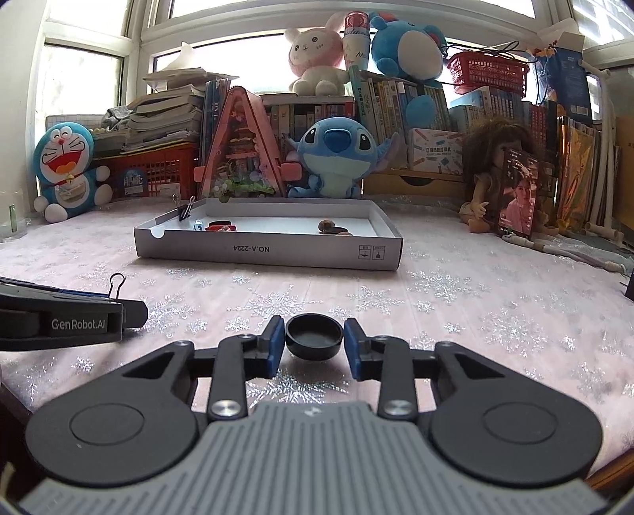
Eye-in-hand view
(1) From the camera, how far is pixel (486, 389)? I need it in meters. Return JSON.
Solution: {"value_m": 0.056}
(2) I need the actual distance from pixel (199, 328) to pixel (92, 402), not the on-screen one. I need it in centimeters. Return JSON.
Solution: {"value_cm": 15.1}
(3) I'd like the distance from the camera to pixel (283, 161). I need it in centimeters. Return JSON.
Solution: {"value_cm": 62.0}
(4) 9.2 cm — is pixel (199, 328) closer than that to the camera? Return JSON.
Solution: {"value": false}
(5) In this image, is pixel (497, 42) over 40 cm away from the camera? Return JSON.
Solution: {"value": true}
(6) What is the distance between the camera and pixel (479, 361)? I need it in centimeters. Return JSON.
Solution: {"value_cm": 7.2}
